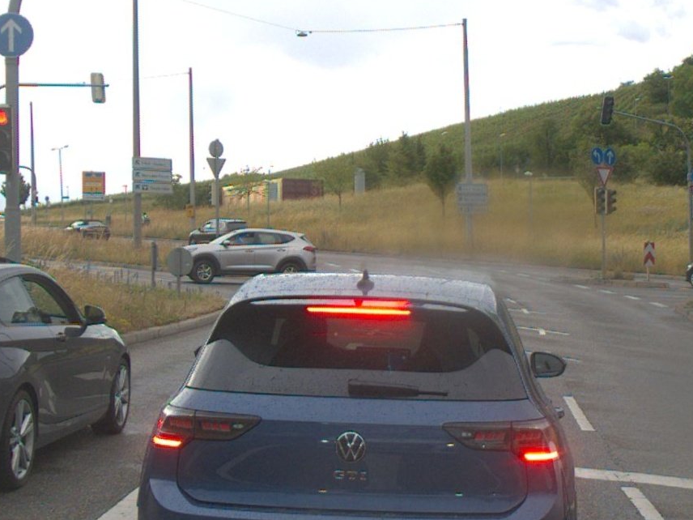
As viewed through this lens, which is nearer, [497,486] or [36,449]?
[497,486]

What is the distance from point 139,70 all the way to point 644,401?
4652cm

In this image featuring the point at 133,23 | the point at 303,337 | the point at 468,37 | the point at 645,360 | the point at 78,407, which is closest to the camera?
the point at 303,337

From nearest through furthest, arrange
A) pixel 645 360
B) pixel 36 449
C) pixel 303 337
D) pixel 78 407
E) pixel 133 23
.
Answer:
pixel 303 337 → pixel 36 449 → pixel 78 407 → pixel 645 360 → pixel 133 23

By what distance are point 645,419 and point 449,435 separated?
9204 mm

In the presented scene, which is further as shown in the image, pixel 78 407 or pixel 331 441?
pixel 78 407

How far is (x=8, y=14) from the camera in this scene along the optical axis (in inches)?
704

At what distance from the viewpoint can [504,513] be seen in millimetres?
4669

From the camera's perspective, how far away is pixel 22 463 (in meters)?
8.20

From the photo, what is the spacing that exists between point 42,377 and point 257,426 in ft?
15.3

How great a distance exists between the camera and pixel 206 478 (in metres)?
4.74

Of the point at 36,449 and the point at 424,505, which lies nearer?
the point at 424,505

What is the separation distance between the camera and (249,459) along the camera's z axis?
4.75m

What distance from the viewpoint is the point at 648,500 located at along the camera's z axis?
8.65m

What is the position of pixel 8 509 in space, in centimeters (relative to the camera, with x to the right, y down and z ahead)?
(-201, 142, 785)

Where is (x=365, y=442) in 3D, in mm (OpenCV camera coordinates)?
(69, 624, 4681)

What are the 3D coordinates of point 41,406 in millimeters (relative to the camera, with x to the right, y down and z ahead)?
(-2072, 945, 8941)

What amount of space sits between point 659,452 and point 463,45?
191 feet

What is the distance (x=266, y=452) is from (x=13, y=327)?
13.9 ft

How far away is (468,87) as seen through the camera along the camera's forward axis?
223ft

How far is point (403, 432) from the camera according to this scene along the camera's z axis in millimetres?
4718

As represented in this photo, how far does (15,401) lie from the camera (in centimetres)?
827

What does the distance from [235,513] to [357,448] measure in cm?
49
